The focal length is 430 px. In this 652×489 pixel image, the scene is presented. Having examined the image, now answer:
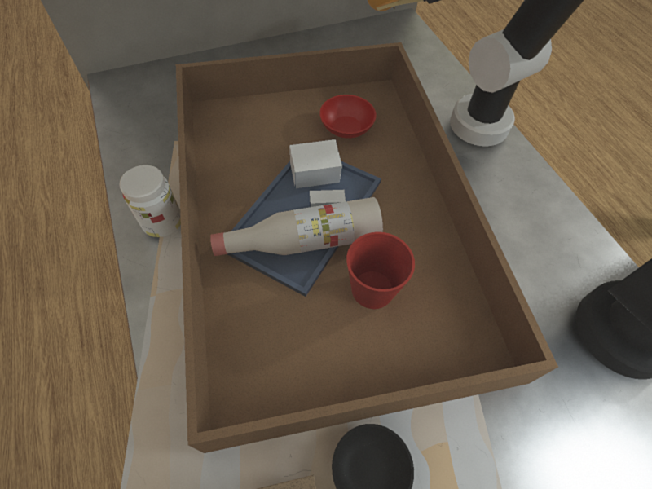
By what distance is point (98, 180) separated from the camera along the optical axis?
181.9 cm

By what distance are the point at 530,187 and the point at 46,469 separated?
1486mm

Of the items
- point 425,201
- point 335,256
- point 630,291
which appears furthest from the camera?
point 425,201

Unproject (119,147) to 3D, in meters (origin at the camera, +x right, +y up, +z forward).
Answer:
(-0.350, 0.165, 0.723)

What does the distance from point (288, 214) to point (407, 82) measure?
0.359 meters

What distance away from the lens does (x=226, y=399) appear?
511mm

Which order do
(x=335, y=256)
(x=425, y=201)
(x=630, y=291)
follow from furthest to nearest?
(x=425, y=201) → (x=335, y=256) → (x=630, y=291)

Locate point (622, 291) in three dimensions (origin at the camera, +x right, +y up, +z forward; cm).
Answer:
(33.9, -5.4, 48.7)

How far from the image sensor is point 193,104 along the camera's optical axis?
0.778 m

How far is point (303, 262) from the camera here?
60.9 cm

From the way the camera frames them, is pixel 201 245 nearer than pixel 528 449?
No

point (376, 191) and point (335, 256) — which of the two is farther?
point (376, 191)

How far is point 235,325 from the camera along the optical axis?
559 mm

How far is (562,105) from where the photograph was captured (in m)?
2.154

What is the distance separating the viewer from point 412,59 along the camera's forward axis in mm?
870

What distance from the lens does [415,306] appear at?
22.86 inches

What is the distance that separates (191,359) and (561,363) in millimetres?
457

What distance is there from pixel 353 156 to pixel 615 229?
1.551 metres

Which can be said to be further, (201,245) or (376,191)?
(376,191)

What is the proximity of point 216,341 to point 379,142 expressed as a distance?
428 millimetres

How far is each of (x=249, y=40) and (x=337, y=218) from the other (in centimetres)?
53.0

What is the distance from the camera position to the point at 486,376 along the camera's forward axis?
0.462 meters

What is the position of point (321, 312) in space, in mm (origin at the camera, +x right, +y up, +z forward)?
(-6, -91, 572)
